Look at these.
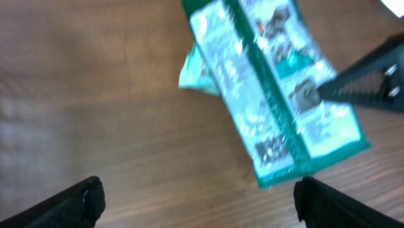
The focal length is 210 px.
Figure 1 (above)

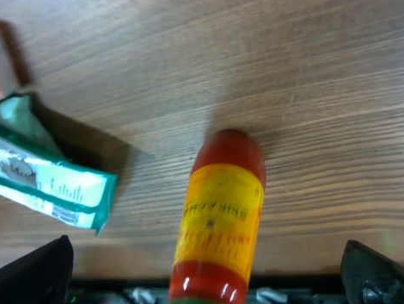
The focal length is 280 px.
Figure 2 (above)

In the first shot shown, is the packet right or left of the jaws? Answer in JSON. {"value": "right"}
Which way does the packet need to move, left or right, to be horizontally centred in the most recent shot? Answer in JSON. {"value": "right"}
